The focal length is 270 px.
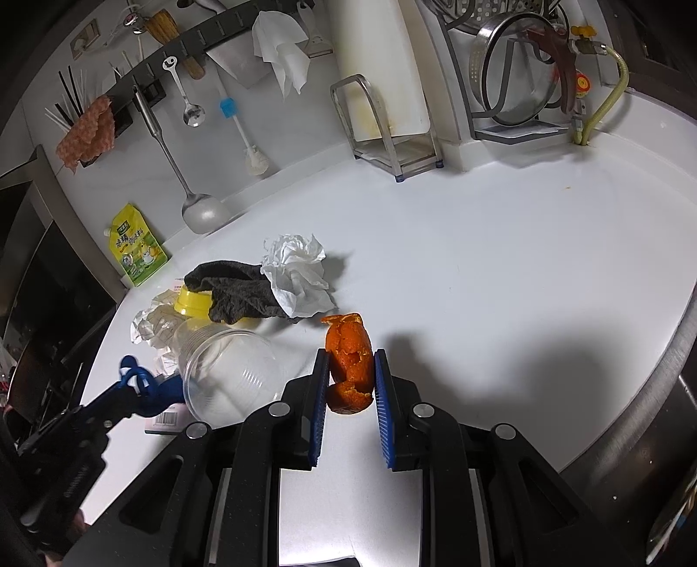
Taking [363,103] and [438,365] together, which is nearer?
[438,365]

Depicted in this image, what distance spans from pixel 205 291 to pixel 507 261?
0.822 feet

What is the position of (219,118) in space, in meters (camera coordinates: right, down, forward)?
(-0.258, -0.353, 0.395)

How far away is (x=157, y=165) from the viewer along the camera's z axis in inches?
16.02

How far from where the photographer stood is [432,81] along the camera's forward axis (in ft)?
0.826

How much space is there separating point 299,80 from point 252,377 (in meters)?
0.451

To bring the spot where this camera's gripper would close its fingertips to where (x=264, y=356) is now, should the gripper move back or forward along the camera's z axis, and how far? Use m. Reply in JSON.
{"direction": "forward", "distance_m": 0.034}

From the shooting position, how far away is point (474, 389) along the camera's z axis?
0.440 feet

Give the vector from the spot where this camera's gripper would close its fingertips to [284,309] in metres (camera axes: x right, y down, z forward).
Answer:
(-0.045, -0.028, 0.046)

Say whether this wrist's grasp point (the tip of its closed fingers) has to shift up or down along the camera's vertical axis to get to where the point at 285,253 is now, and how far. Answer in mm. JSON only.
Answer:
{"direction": "up", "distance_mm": 70}

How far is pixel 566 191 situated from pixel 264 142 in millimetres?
528

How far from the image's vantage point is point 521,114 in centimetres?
25.8

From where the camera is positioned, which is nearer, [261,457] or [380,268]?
[261,457]

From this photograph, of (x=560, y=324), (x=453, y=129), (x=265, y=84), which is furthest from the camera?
(x=265, y=84)

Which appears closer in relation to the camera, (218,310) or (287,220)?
(218,310)

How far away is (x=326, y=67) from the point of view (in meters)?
0.379

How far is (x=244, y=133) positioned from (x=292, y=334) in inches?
17.77

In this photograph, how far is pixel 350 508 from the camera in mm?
109

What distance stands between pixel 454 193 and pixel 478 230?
85 millimetres

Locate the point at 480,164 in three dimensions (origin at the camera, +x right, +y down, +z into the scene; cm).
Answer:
(18.7, -19.1, 31.6)

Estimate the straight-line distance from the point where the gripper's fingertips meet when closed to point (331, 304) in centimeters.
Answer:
8.9

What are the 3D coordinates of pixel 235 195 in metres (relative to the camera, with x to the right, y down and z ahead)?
(-0.246, -0.218, 0.506)

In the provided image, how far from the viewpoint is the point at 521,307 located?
0.156m

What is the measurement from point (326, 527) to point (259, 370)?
0.340 ft

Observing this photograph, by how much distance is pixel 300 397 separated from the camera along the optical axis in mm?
88

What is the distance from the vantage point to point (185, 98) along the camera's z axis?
12.52 inches

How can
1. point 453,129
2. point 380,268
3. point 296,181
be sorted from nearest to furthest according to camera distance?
point 380,268 < point 453,129 < point 296,181
